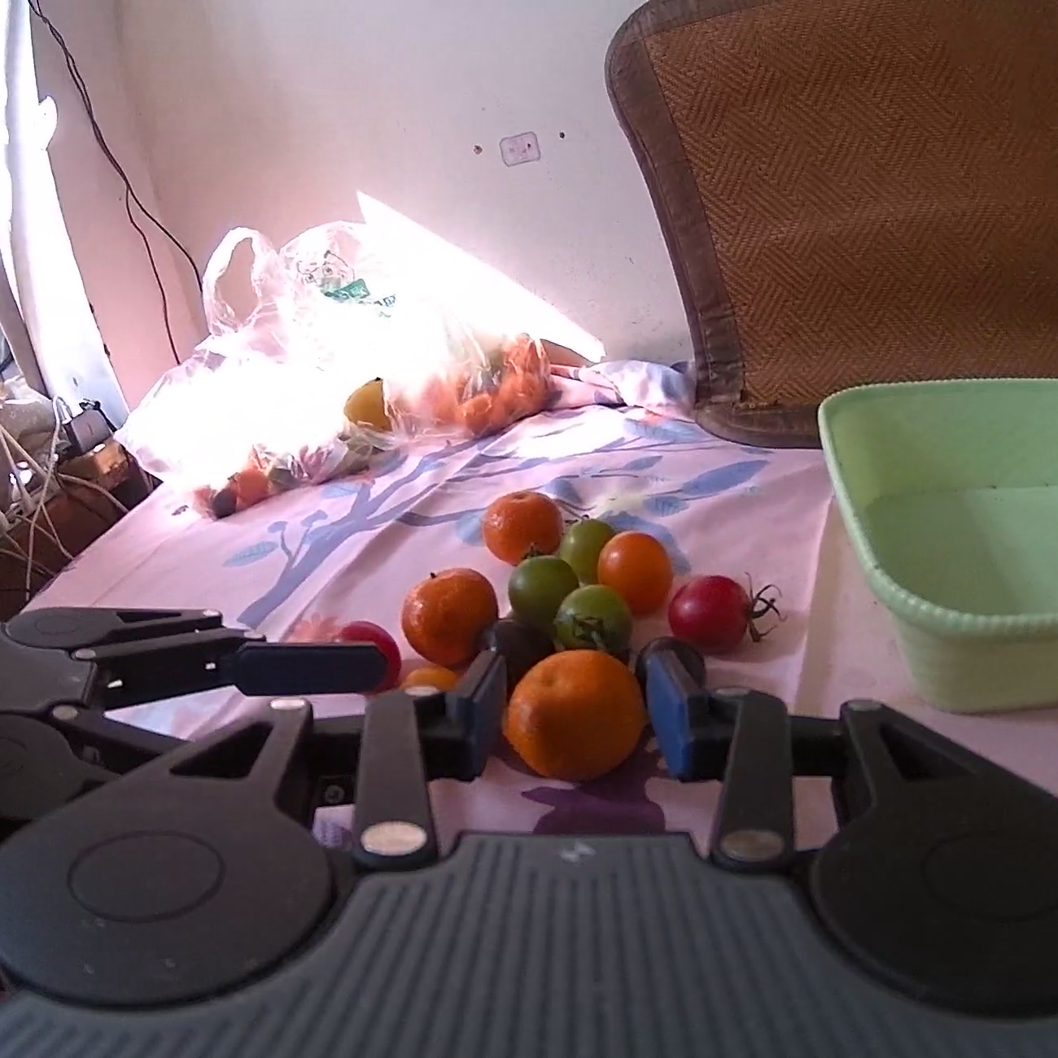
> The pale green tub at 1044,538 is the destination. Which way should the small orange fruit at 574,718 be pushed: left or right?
right
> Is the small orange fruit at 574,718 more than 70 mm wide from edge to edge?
no
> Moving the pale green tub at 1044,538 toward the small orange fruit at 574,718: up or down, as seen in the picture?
down
